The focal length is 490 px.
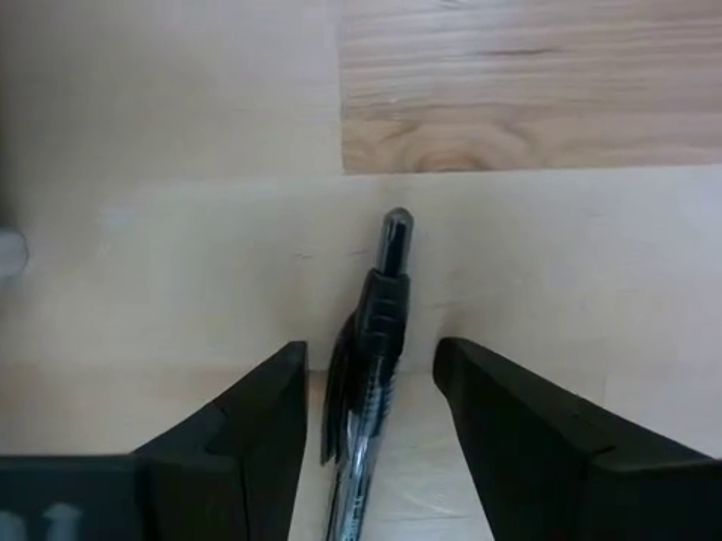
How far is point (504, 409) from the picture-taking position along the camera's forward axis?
7.9 centimetres

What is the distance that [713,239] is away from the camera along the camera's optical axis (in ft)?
0.337

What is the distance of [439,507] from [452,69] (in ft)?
0.329

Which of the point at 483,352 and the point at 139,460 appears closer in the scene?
the point at 139,460

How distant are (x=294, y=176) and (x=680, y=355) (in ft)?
0.301

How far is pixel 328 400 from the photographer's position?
107 millimetres

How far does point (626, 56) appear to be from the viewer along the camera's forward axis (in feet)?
0.309

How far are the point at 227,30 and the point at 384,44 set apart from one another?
31mm

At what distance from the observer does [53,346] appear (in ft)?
0.366

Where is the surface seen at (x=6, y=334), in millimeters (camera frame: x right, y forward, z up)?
(-85, 111, -15)

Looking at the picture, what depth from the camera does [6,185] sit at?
0.334 ft

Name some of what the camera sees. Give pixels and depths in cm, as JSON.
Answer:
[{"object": "dark pen", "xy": [363, 392], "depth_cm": 10.3}]

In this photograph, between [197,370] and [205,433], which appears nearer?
[205,433]

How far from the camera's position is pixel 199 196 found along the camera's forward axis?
10.2 centimetres

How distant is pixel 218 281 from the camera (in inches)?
4.21

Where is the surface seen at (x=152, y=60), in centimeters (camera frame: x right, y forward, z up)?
(-4.2, 9.5, 4.2)

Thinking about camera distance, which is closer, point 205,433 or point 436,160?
point 205,433

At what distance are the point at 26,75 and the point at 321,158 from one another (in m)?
0.063
